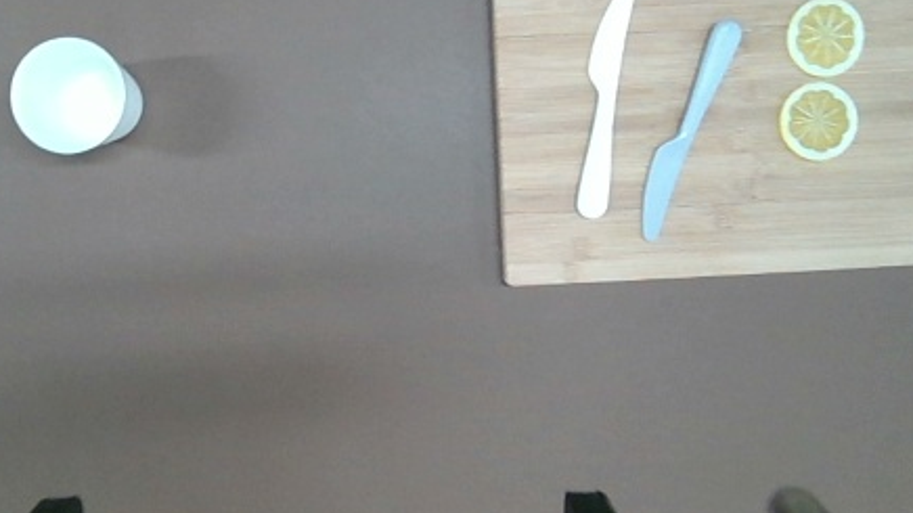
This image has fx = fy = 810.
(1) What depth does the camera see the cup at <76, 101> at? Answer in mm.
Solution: 564 mm
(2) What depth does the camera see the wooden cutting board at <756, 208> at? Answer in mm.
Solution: 613 mm
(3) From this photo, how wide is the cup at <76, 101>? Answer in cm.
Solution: 7.9 cm
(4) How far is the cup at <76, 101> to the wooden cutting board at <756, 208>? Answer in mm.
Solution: 506 mm
